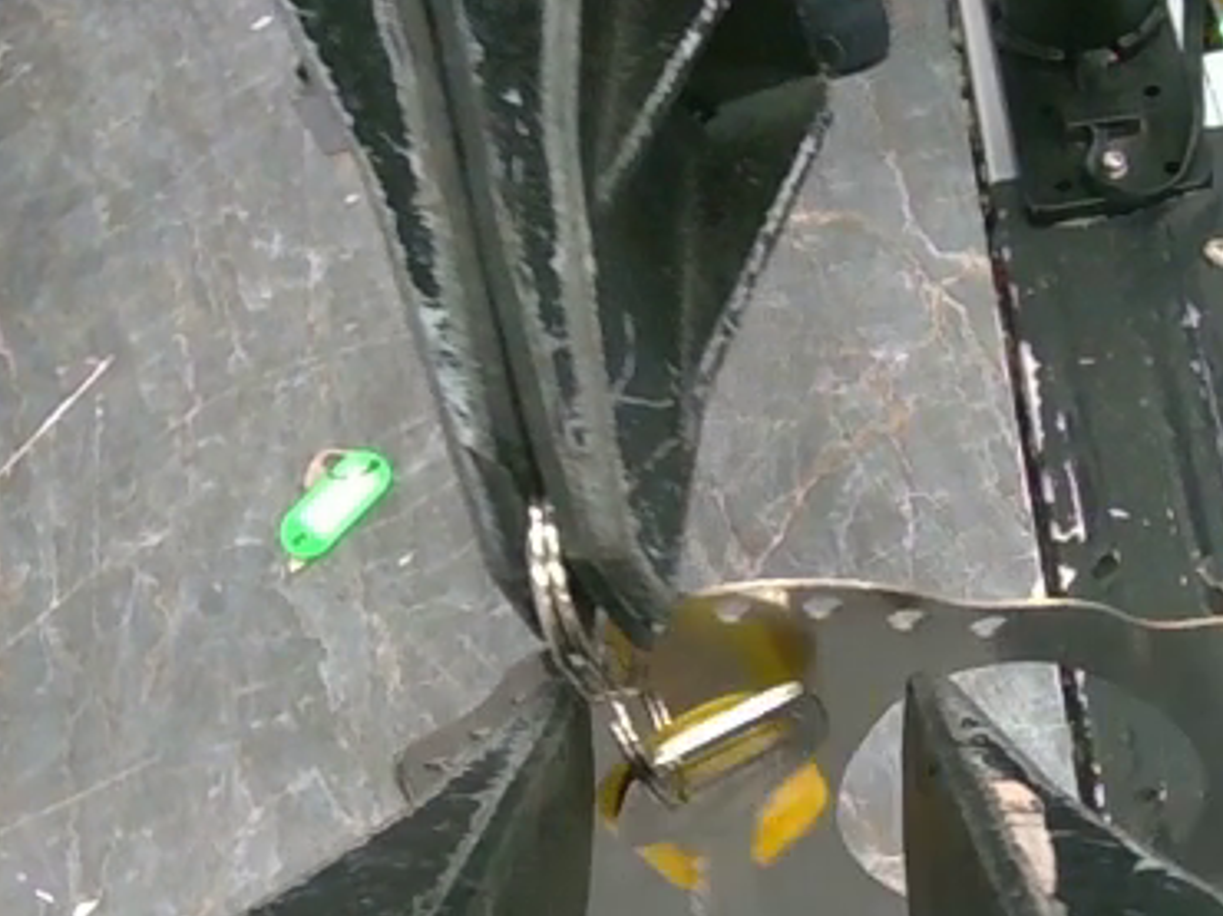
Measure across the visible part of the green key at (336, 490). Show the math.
Real size ≈ 5.0 cm
Opposite edges: (281, 551), (373, 451)
Size in the image = √((373 − 281)² + (551 − 451)²) = 136 px
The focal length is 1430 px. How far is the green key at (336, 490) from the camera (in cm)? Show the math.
Depth = focal length × real size ÷ size in the image = 1430 × 5.0 ÷ 136 = 52.6 cm
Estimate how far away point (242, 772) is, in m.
0.490
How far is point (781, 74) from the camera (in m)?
0.170
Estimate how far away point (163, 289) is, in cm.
61.6
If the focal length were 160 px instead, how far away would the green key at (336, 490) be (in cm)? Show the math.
Depth = focal length × real size ÷ size in the image = 160 × 5.0 ÷ 136 = 5.9 cm
